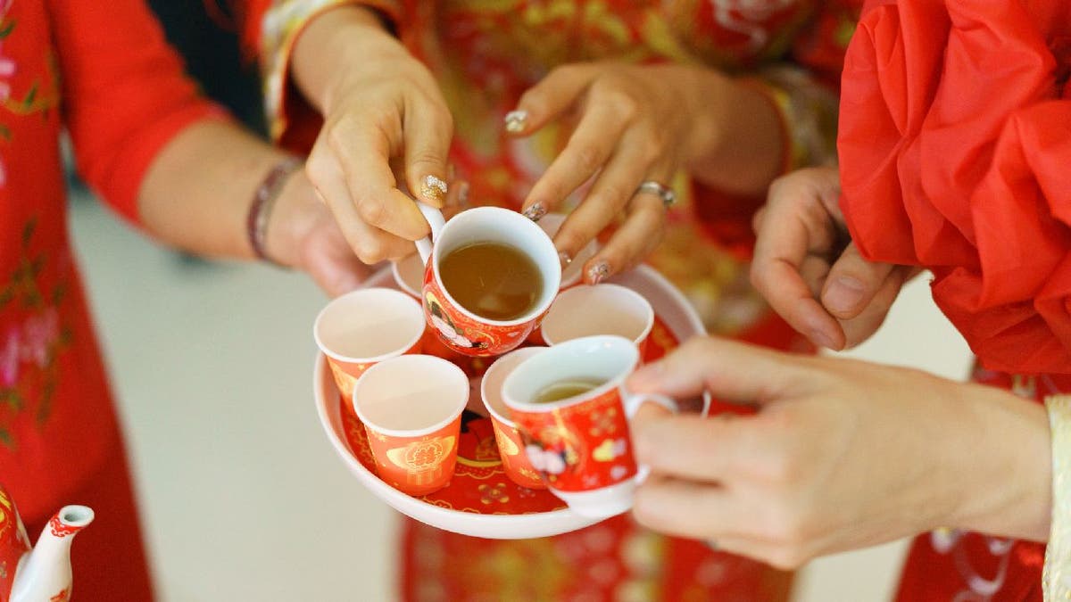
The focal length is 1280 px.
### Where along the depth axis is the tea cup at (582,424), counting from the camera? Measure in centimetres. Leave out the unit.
50.4

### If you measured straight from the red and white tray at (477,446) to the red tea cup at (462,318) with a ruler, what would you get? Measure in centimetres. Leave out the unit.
8.0

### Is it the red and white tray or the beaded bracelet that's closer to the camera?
red and white tray

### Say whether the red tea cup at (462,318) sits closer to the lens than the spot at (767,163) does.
yes

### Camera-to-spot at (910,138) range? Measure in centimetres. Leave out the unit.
53.9

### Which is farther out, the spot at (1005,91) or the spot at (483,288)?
spot at (483,288)

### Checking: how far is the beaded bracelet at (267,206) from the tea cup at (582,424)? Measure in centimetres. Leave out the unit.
30.5

